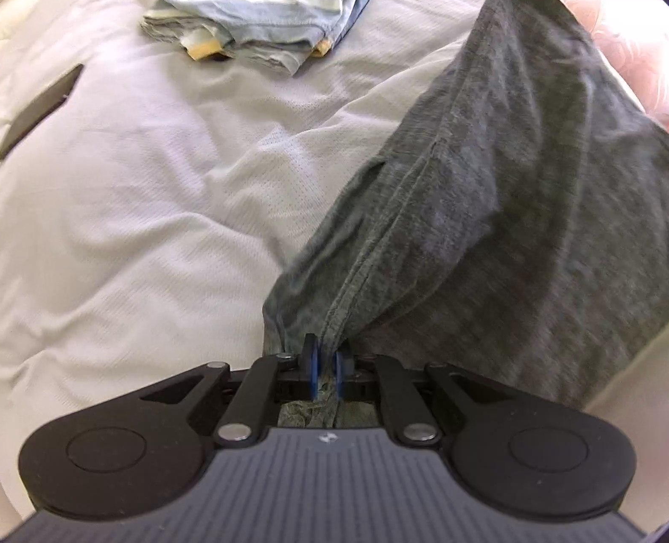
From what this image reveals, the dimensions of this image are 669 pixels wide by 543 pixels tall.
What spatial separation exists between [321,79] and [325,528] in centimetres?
28.1

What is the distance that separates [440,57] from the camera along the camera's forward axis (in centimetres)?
20.2

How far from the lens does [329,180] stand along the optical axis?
0.725 ft

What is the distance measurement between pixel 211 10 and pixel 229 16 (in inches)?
1.04

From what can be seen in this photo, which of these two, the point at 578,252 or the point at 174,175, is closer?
the point at 578,252

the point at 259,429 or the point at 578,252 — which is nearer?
the point at 259,429

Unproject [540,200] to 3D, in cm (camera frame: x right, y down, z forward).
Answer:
(12.4, -4.2, 15.6)

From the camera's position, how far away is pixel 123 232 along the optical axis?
23.0 cm

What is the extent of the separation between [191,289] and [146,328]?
6.0 cm

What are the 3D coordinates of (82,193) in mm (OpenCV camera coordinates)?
(-235, -72, 217)

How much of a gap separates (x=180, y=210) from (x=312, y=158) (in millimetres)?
119

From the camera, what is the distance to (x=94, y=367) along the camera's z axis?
24.1 cm

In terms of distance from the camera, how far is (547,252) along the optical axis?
15.6cm

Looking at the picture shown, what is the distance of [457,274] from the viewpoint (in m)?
0.166

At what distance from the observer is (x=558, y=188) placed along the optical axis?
0.497 feet

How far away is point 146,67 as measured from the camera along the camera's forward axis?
9.35 inches

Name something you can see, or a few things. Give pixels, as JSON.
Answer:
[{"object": "grey garment", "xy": [482, 215]}]
